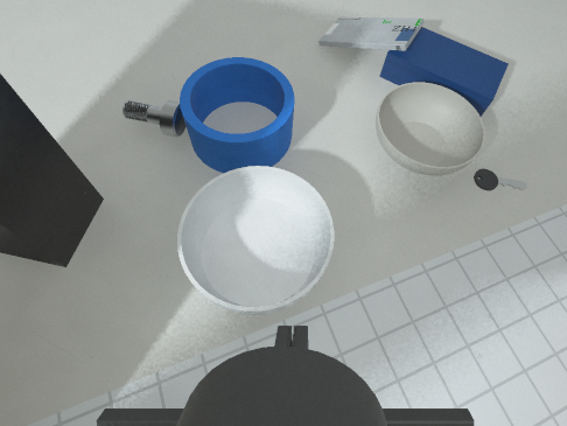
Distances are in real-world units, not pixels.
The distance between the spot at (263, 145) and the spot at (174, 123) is 3.3 inches.
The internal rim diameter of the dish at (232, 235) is 3.9 inches.
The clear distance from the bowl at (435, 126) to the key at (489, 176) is 0.8 inches.
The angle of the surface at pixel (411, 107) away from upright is 47 deg.
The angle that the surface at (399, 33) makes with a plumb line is 67 deg.
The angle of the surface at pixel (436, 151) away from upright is 90 deg.
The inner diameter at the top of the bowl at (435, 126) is 3.6 inches.
